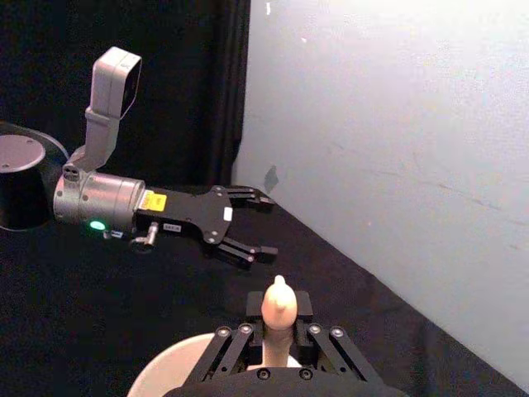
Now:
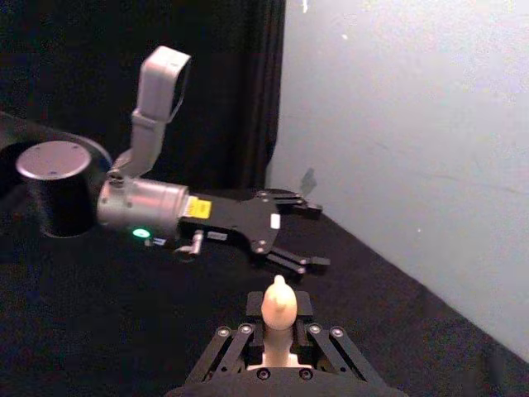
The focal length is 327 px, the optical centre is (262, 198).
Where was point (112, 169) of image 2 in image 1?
[68, 163]
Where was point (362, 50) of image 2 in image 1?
[319, 55]
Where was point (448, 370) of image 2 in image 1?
[386, 348]
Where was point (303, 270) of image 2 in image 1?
[252, 259]
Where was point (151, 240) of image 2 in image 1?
[109, 232]
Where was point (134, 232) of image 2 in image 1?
[91, 224]
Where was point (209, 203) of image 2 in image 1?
[164, 196]
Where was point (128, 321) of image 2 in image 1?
[86, 313]
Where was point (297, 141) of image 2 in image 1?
[261, 140]
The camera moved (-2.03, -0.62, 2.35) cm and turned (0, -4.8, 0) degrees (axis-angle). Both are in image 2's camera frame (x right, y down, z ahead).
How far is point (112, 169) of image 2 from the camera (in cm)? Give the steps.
Same point in image 1: (68, 163)
Lens distortion: small
Corrected for the turn = (68, 163) rotated by (0, 4.8, 0) degrees = (103, 165)
Disparity in x = 103 − 112 = -9 px, too small to triangulate
Depth by eye ≈ 28.8 cm
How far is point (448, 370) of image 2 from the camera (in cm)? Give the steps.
Same point in image 1: (386, 348)
Lens distortion: small
Corrected for the turn = (386, 348) rotated by (0, 4.8, 0) degrees = (418, 353)
Disparity in x = 418 − 448 = -30 px
Pixels from centre = 418 − 262 = 156 px
Depth = (focal length × move right − pixels from centre × move ahead) ÷ disparity = (327 × (-2.03) − 156 × 2.35) ÷ (-30) = (-663.81 − 366.6) ÷ (-30) = -1030.41 ÷ (-30) = 34.3 cm
